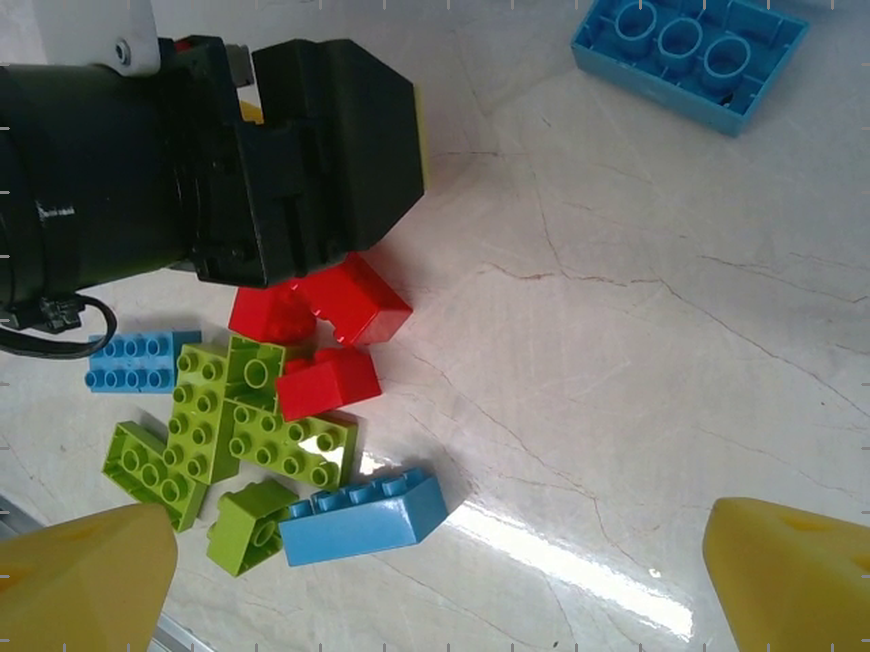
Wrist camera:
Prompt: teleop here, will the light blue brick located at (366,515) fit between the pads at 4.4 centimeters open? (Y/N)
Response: Y.

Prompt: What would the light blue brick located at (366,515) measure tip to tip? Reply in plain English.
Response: Approximately 7.0 centimeters.

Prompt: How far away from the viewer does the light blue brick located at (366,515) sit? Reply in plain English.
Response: It's roughly 20.9 centimeters from the lens.

